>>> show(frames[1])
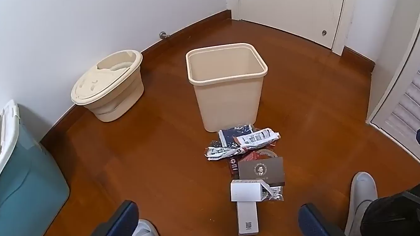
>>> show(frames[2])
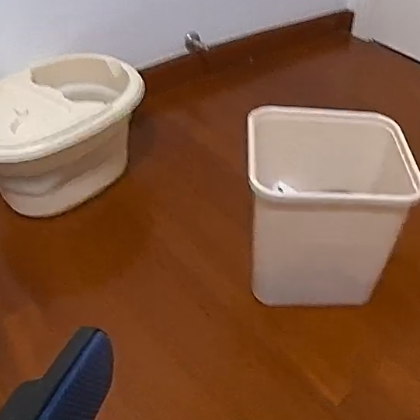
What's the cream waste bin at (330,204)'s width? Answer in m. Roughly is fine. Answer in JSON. {"estimate_m": 0.22}
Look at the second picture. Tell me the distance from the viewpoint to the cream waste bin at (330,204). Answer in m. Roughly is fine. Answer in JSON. {"estimate_m": 0.62}
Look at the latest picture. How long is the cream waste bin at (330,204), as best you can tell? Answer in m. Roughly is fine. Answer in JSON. {"estimate_m": 0.32}
